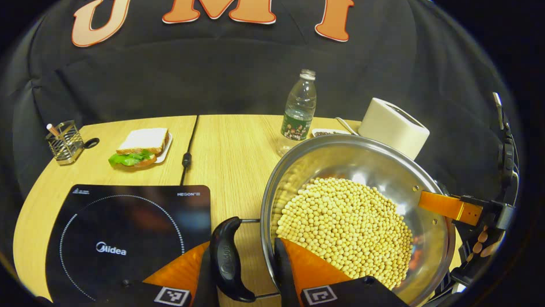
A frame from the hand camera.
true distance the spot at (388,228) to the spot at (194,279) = 244 mm
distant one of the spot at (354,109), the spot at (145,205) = The spot at (354,109)
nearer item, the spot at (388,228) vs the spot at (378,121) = The spot at (388,228)
